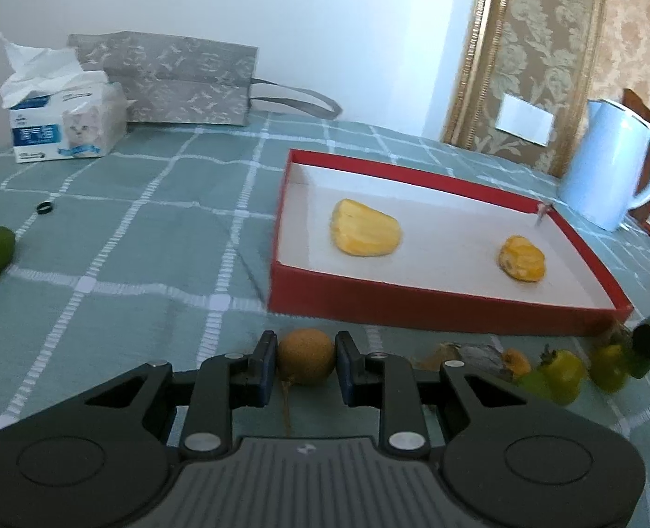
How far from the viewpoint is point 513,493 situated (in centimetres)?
4.3

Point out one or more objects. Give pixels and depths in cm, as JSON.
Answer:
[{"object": "brown fruit", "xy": [306, 356], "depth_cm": 13.8}, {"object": "table", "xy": [123, 235], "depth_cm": 22.1}]

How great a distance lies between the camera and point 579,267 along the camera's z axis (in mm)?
302

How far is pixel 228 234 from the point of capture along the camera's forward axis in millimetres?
249

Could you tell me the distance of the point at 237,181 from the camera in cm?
32.2

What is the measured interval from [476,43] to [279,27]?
42.1 centimetres

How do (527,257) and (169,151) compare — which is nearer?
(527,257)

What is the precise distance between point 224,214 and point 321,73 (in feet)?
1.87

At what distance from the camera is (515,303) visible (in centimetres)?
19.4

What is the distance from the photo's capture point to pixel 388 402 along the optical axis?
76 mm

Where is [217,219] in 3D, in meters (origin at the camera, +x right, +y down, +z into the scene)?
(-0.084, -0.035, 0.261)

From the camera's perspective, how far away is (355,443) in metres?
0.06

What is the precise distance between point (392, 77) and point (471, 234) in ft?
1.80

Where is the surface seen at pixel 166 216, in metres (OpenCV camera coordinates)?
(-0.123, -0.037, 0.251)

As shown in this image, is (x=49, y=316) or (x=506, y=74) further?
(x=506, y=74)

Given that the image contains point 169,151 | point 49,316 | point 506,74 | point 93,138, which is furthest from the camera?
point 506,74

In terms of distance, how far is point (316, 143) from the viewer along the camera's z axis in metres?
0.46

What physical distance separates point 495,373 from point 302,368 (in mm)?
93
